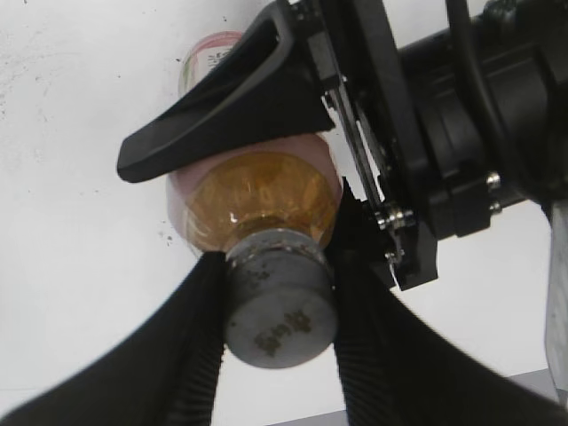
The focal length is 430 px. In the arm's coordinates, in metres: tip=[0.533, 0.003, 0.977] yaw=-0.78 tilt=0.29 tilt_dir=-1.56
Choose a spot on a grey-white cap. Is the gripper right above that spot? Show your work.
Grey-white cap: pixel (281, 311)
Where the gripper would land: (281, 287)
Error right in the picture ≈ -0.004 m
Error up in the picture ≈ 0.013 m, ignoring height (the point only appears below the landing spot because of the viewpoint)
Picture right, in the arm's axes = (cos(yaw), sin(yaw)) = (cos(-0.78), sin(-0.78)) = (0.711, -0.703)
Picture up, in the arm's axes = (-sin(yaw), cos(yaw)) = (0.703, 0.711)
Move = error right × picture right + error up × picture up = -0.004 × (0.711, -0.703) + 0.013 × (0.703, 0.711) = (0.006, 0.012) m
Target = tip + move = (0.533, 0.003) + (0.006, 0.012) = (0.539, 0.015) m
Distance to move = √(0.006² + 0.012²) = 0.013 m
Lined up (within 0.02 m)? 0.013 < 0.02, so yes
